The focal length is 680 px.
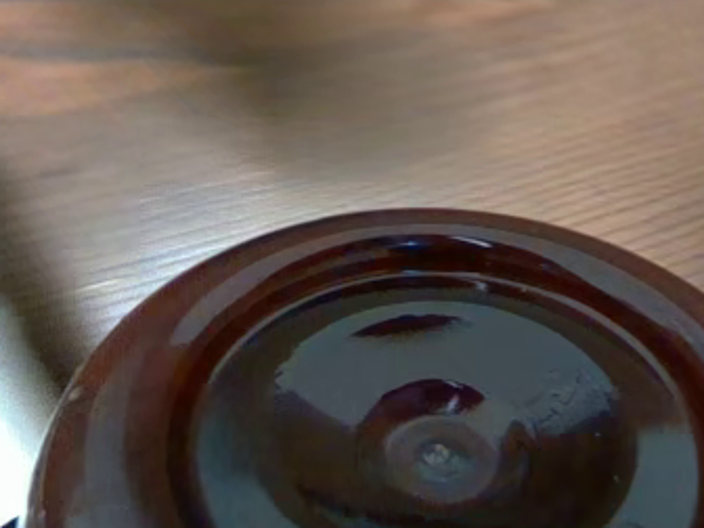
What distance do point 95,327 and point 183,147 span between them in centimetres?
6.1

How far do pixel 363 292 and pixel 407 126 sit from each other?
13.0 cm

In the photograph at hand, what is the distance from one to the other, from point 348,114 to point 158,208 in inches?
2.54

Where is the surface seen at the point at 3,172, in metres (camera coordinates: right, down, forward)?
(-0.098, -0.026, 0.200)

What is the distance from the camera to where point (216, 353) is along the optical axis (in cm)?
8.9

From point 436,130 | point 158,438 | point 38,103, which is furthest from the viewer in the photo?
point 436,130

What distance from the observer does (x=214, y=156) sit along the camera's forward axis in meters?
0.209

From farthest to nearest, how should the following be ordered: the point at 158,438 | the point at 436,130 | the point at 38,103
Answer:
1. the point at 436,130
2. the point at 38,103
3. the point at 158,438

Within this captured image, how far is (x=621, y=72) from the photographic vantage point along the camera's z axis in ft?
0.734

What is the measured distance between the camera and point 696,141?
9.24 inches

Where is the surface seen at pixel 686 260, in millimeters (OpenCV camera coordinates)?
(126, -1, 246)

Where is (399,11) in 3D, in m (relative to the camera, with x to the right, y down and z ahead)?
(0.015, -0.078, 0.207)

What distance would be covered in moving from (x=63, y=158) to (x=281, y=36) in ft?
0.237

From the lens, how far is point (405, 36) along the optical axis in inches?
8.23

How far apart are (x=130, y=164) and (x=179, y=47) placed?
3.7 cm

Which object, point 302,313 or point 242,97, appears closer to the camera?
point 302,313

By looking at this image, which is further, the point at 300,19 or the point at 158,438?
the point at 300,19

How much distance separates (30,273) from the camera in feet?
0.685

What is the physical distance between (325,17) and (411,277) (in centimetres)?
13.2

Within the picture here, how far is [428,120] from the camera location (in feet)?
0.712

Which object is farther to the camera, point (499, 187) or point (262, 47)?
point (499, 187)

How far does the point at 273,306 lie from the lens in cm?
9.4

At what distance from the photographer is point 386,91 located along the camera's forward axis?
212 millimetres
